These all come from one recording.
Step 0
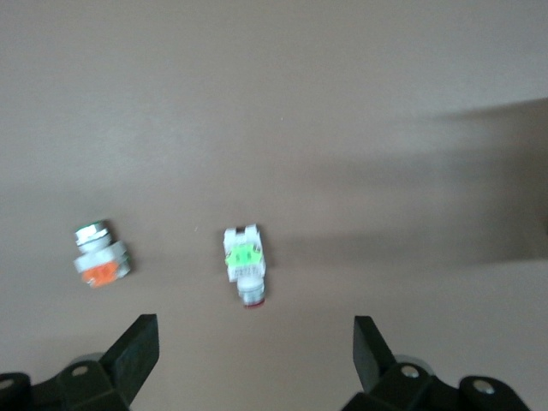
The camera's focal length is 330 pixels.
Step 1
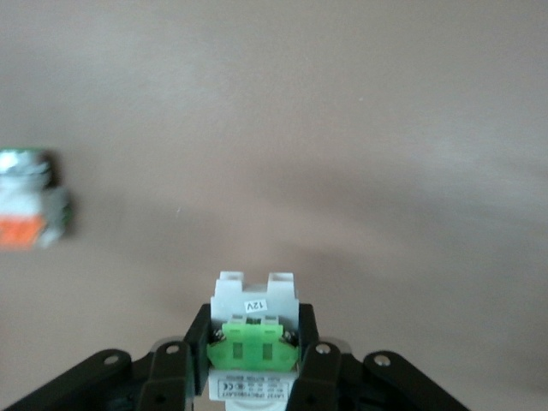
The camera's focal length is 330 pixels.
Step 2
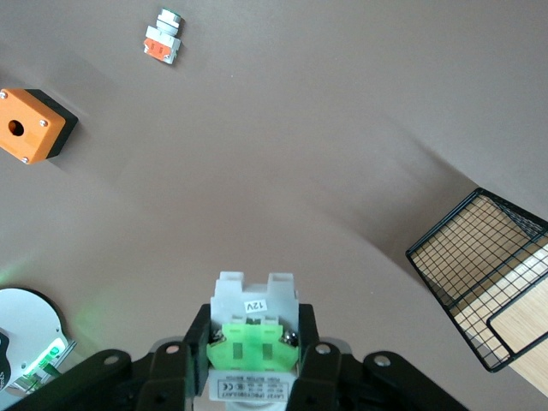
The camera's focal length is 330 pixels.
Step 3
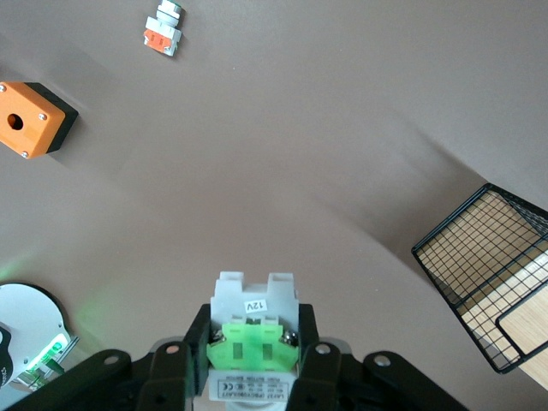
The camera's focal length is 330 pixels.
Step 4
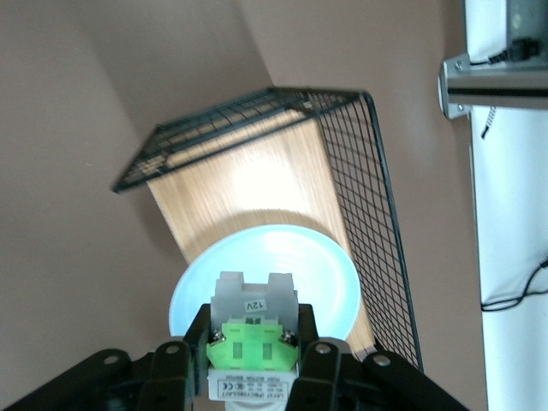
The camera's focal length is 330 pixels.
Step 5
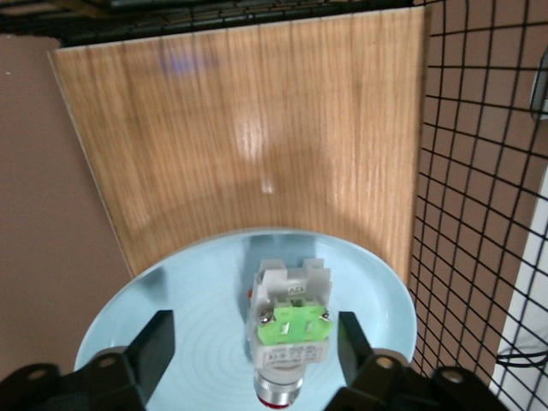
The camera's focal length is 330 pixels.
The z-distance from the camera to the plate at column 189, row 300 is 0.172 m.
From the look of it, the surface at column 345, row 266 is 0.172 m from the camera.
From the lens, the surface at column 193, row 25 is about 0.134 m away.
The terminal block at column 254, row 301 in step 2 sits 0.139 m from the camera.
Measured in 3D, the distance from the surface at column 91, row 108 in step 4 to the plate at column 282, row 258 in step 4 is 0.282 m.
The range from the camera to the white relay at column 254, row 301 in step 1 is 0.138 m.
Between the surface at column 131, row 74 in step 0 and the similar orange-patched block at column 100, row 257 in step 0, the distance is 0.187 m.
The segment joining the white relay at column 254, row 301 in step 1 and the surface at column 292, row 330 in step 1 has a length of 0.020 m.
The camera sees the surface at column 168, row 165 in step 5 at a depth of 0.148 m.
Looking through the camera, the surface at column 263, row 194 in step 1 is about 0.236 m away.
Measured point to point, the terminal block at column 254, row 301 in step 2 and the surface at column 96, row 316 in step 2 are 0.615 m apart.
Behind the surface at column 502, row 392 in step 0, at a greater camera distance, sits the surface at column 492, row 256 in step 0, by 0.280 m.
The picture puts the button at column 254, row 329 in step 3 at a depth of 0.132 m.
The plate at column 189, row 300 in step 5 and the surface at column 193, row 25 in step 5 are 0.128 m apart.
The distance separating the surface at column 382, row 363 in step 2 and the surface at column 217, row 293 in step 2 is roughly 0.070 m.
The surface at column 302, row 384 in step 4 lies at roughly 0.090 m from the camera.
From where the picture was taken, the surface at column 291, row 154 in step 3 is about 0.502 m away.
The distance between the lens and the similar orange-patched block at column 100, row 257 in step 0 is 0.331 m.
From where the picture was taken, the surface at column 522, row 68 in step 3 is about 0.445 m away.
